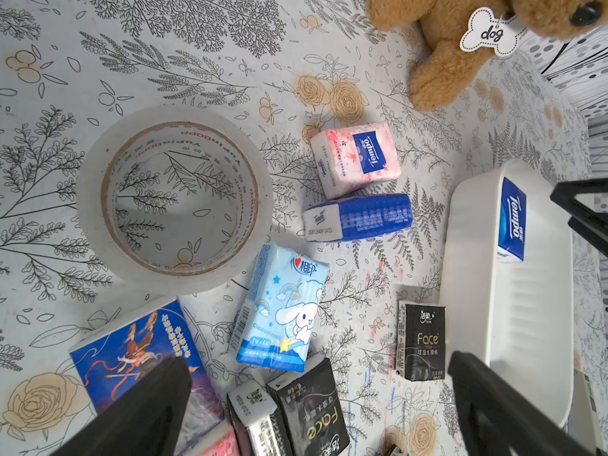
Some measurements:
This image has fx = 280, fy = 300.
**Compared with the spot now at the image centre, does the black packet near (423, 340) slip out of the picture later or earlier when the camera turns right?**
Later.

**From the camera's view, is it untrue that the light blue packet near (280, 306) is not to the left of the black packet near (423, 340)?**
Yes.

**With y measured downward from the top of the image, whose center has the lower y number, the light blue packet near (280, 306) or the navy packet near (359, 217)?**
The navy packet.

